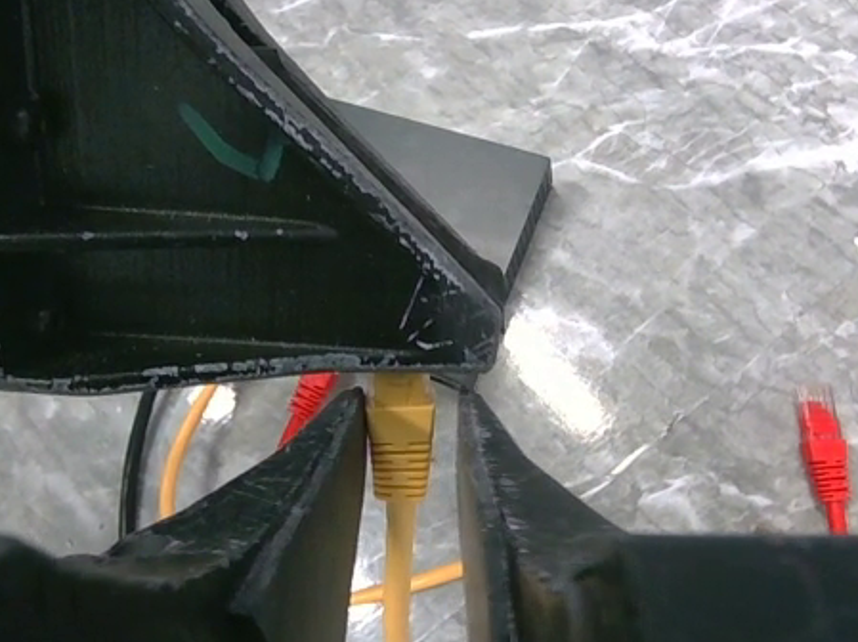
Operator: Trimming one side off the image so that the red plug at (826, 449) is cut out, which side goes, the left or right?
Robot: right
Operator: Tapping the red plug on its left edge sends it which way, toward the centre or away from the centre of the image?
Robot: away from the centre
